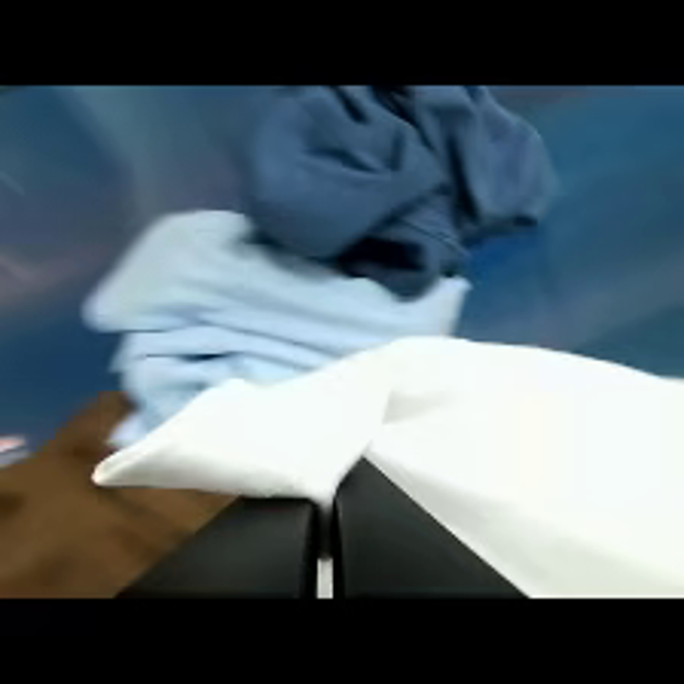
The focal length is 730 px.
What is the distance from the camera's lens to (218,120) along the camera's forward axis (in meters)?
0.62

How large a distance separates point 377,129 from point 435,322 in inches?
5.63

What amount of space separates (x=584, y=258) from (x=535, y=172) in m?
0.07

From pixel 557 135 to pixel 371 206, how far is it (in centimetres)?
16.3

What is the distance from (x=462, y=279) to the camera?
0.51 meters

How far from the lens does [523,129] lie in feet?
1.76

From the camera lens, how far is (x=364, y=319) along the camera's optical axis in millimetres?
482

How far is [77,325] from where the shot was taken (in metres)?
0.58

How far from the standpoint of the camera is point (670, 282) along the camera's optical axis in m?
0.48

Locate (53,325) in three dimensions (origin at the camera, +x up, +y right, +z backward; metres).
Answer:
(0.023, -0.211, -0.583)

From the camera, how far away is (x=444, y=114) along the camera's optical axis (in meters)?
0.52

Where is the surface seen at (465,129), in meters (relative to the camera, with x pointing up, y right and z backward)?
(0.161, 0.105, -0.524)

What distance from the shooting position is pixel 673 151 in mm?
508

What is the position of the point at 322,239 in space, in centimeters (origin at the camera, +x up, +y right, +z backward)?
(7.6, 0.2, -48.5)

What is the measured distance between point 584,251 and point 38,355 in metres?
0.41

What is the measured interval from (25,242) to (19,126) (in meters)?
0.13

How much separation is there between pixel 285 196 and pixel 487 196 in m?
0.14

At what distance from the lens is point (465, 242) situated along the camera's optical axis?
1.705 ft
